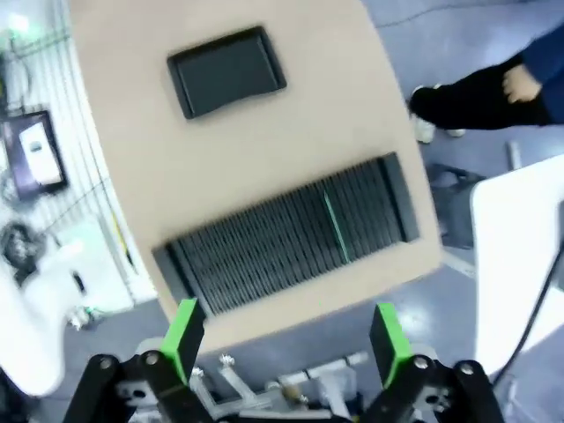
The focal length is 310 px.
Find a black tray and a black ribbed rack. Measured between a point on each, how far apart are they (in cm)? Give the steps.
Black tray: pixel (235, 66), depth ≈ 53.8 cm
Black ribbed rack: pixel (288, 240), depth ≈ 58.1 cm
Gap in the image plane ≈ 33.9 cm
Depth gap = 58.1 - 53.8 = 4.3 cm
Total distance = √(gap in the image plane² + depth gap²) = √(33.9² + 4.3²) = 34.2 cm
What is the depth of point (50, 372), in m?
0.395
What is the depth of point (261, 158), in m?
0.572
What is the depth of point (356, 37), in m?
0.547
